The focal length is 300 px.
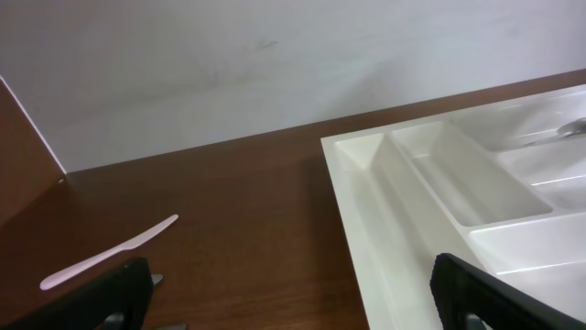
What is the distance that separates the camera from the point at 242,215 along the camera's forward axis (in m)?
0.400

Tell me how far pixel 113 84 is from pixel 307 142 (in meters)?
0.395

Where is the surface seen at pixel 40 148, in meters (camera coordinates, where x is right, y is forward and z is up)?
(-0.539, 0.624, 0.038)

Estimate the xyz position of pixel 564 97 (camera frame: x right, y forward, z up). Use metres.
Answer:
(0.366, 0.398, 0.092)

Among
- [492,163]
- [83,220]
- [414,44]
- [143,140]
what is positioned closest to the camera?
[492,163]

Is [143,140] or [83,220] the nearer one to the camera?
[83,220]

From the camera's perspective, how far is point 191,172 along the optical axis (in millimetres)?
541

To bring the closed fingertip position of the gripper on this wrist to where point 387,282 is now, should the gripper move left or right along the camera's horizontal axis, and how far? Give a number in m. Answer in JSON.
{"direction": "right", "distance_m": 0.086}

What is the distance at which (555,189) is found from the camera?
0.321 meters

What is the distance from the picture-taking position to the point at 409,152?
16.70 inches

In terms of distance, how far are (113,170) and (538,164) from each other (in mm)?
728

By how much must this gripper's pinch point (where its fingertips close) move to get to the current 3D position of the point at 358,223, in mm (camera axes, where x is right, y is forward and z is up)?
(59, 177, -19)

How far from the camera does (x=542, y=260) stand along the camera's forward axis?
0.251 metres

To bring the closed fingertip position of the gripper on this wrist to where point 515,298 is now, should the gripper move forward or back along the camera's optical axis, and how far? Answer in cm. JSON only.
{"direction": "back", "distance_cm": 3.1}

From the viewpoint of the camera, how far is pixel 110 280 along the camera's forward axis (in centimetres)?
7.5

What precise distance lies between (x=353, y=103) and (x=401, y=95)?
9.5cm

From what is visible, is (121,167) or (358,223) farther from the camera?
(121,167)

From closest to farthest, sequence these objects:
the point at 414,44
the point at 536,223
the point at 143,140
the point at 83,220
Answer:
the point at 536,223 → the point at 83,220 → the point at 414,44 → the point at 143,140

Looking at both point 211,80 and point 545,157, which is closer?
point 545,157

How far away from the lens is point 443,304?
3.51 inches

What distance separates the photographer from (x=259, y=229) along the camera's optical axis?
37.0 cm

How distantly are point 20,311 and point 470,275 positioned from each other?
1.525 ft

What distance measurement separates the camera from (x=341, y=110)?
1.982 feet

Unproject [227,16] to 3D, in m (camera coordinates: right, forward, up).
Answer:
(-0.118, 0.521, 0.264)

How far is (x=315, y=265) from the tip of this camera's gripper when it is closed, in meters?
0.222

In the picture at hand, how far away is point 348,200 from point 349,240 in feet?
0.197

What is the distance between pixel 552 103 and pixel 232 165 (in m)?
0.488
